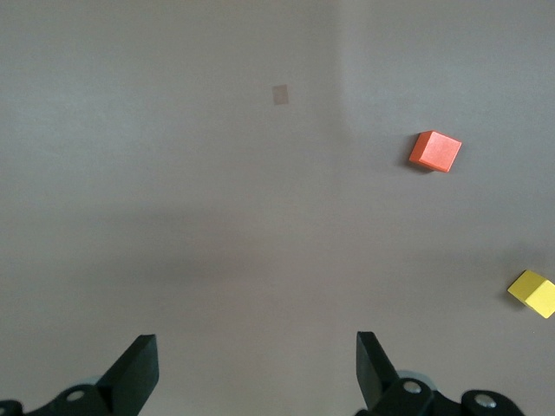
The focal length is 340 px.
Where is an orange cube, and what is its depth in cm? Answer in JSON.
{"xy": [436, 149], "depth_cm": 49.8}
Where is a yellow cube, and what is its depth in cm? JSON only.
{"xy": [532, 289], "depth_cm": 54.4}
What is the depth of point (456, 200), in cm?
55.8
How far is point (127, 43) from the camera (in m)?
0.532
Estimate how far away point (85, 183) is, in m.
0.575
